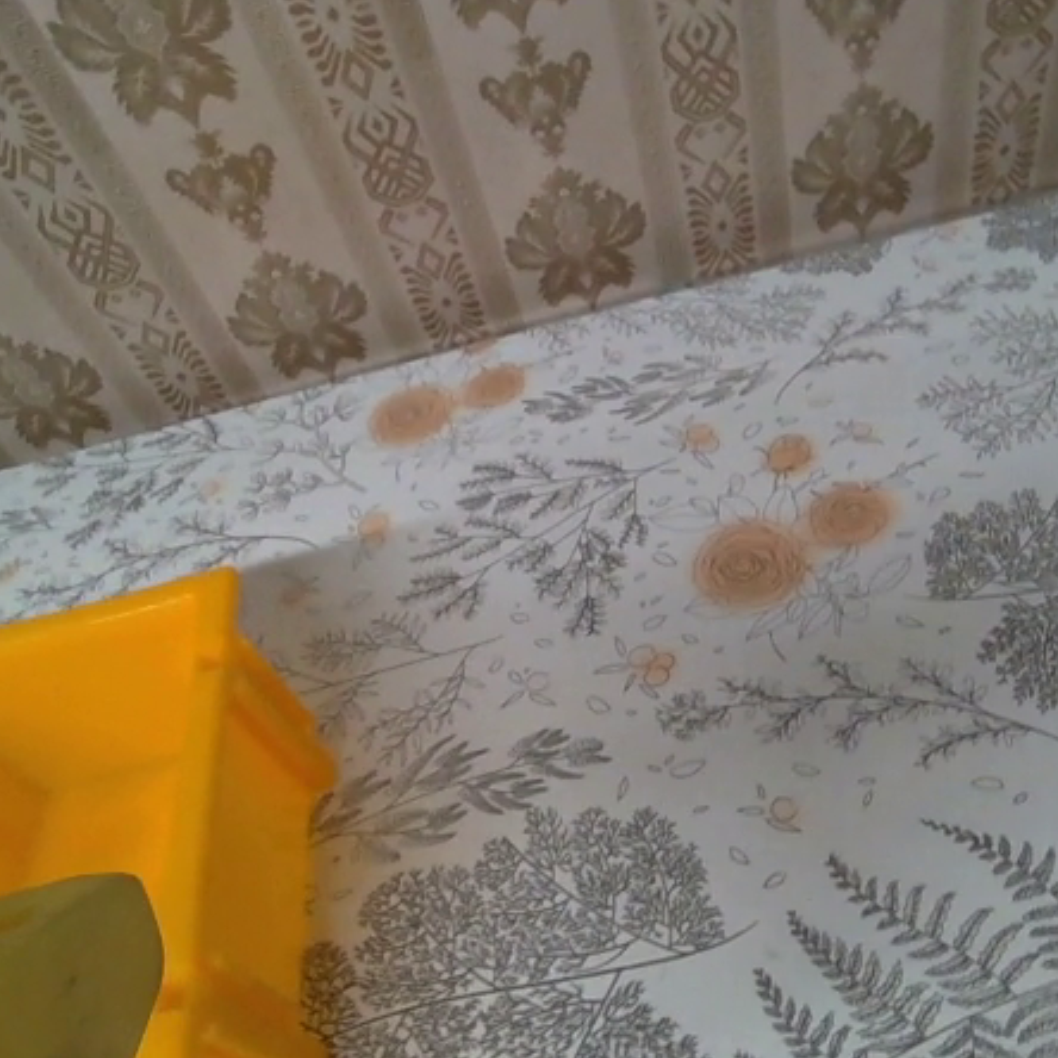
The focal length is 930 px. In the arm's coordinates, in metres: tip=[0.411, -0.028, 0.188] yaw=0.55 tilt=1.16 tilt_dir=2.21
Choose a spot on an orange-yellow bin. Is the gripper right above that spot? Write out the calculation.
Orange-yellow bin: pixel (55, 749)
Going straight down, the gripper lands: below the image
Offset right in the image ≈ -0.218 m
Offset up in the image ≈ 0.122 m
Image right, in the arm's axes = (cos(yaw), sin(yaw)) = (cos(0.55), sin(0.55)) = (0.853, 0.523)
Image up, in the arm's axes = (-sin(yaw), cos(yaw)) = (-0.523, 0.853)
Move = offset right × image right + offset up × image up = -0.218 × (0.853, 0.523) + 0.122 × (-0.523, 0.853) = (-0.250, -0.010) m
Goal = tip + move = (0.411, -0.028) + (-0.250, -0.010) = (0.161, -0.038) m
Length of the move = √((-0.250)² + (-0.010)²) = 0.250 m
Lined up (within 0.02 m)? 0.250 ≥ 0.02, so no
